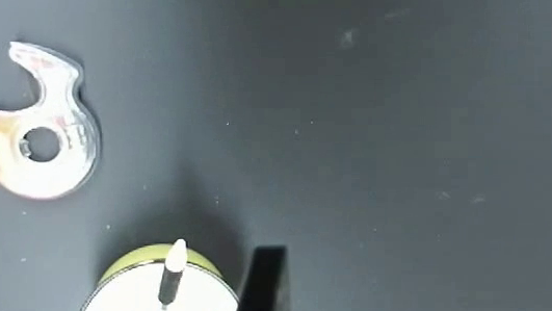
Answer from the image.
| the slim pen at (173, 271) depth | 16 inches |
| depth to the spot at pixel (490, 256) | 21 inches |
| the spot at pixel (454, 95) camera range | 21 inches |
